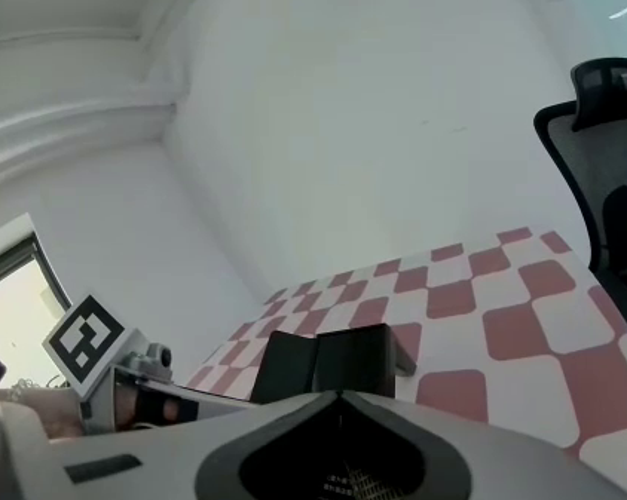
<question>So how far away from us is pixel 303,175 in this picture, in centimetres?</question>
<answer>113.6 cm</answer>
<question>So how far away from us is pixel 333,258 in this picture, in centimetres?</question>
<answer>126.1 cm</answer>
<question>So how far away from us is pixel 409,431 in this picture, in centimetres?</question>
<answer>5.2 cm</answer>
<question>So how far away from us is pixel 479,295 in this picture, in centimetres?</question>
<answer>25.9 cm</answer>
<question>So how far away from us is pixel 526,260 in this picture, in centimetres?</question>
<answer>25.9 cm</answer>
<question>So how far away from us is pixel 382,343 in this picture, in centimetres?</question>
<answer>15.5 cm</answer>
